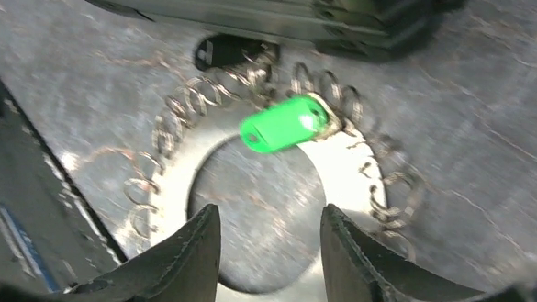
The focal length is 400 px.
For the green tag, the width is 2 centimetres.
